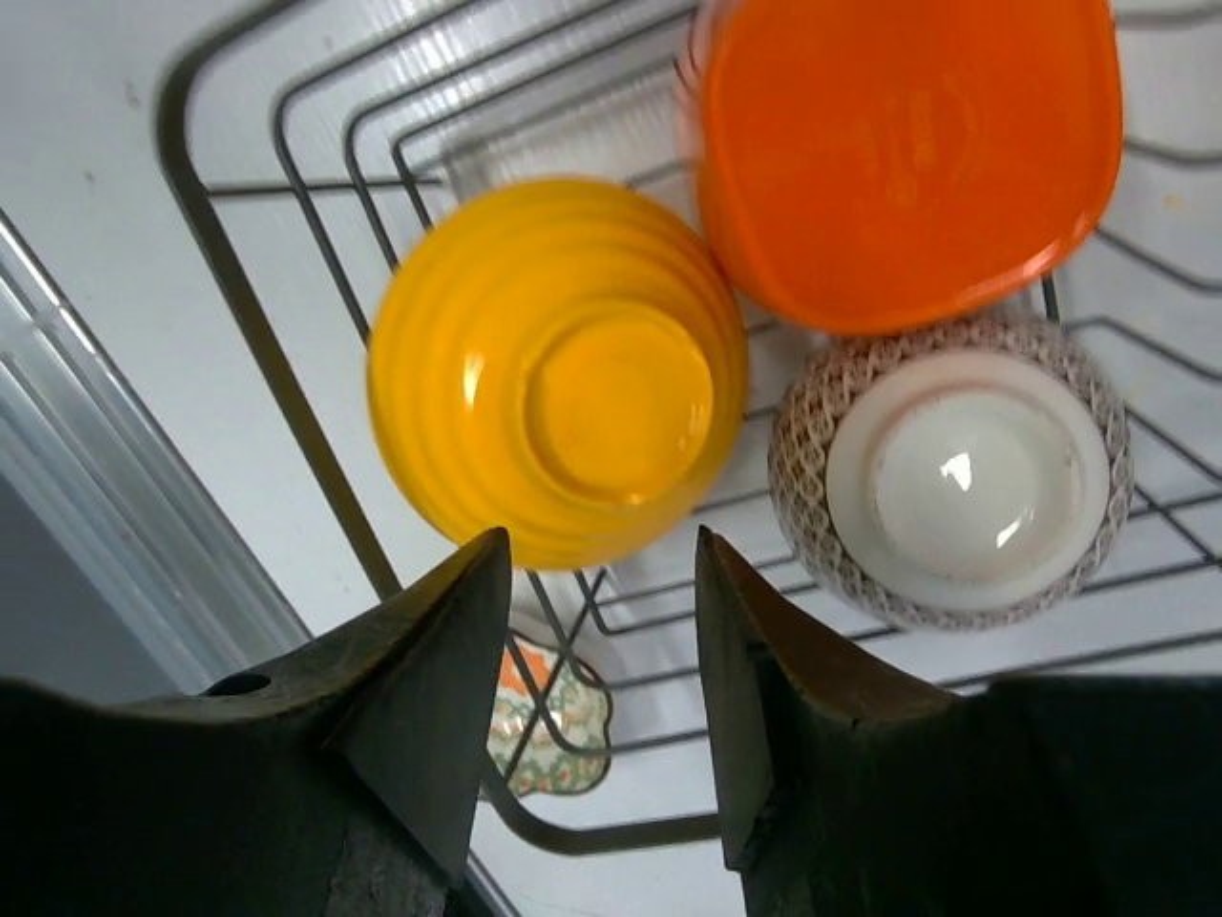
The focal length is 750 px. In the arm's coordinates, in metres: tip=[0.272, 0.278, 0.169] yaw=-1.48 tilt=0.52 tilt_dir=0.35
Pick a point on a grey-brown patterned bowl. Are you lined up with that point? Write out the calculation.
Grey-brown patterned bowl: at (955, 469)
Going straight down, the gripper lands at: (641, 438)
Gap right in the picture ≈ 0.084 m
Gap up in the picture ≈ -0.006 m
Picture right, in the arm's axes = (cos(yaw), sin(yaw)) = (cos(-1.48), sin(-1.48)) = (0.091, -0.996)
Picture up, in the arm's axes = (-sin(yaw), cos(yaw)) = (0.996, 0.091)
Move = gap right × picture right + gap up × picture up = 0.084 × (0.091, -0.996) + (-0.006) × (0.996, 0.091) = (0.002, -0.084) m
New position = tip + move = (0.272, 0.278) + (0.002, -0.084) = (0.274, 0.194) m
Length of the move = √(0.002² + (-0.084)²) = 0.084 m
Lined up (within 0.02 m)? 0.084 ≥ 0.02, so no
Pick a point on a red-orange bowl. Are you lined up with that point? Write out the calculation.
Red-orange bowl: at (907, 153)
Going straight down, the gripper lands at: (641, 438)
Gap right in the picture ≈ 0.059 m
Gap up in the picture ≈ 0.073 m
Picture right, in the arm's axes = (cos(yaw), sin(yaw)) = (cos(-1.48), sin(-1.48)) = (0.091, -0.996)
Picture up, in the arm's axes = (-sin(yaw), cos(yaw)) = (0.996, 0.091)
Move = gap right × picture right + gap up × picture up = 0.059 × (0.091, -0.996) + 0.073 × (0.996, 0.091) = (0.078, -0.052) m
New position = tip + move = (0.272, 0.278) + (0.078, -0.052) = (0.350, 0.226) m
Length of the move = √(0.078² + (-0.052)²) = 0.094 m
Lined up (within 0.02 m)? 0.094 ≥ 0.02, so no
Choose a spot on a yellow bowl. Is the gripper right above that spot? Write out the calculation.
Yellow bowl: at (554, 373)
Going straight down, the gripper lands at: (641, 438)
Gap right in the picture ≈ -0.022 m
Gap up in the picture ≈ 0.019 m
Picture right, in the arm's axes = (cos(yaw), sin(yaw)) = (cos(-1.48), sin(-1.48)) = (0.091, -0.996)
Picture up, in the arm's axes = (-sin(yaw), cos(yaw)) = (0.996, 0.091)
Move = gap right × picture right + gap up × picture up = -0.022 × (0.091, -0.996) + 0.019 × (0.996, 0.091) = (0.017, 0.024) m
New position = tip + move = (0.272, 0.278) + (0.017, 0.024) = (0.289, 0.302) m
Length of the move = √(0.017² + 0.024²) = 0.029 m
Lined up (within 0.02 m)? 0.029 ≥ 0.02, so no
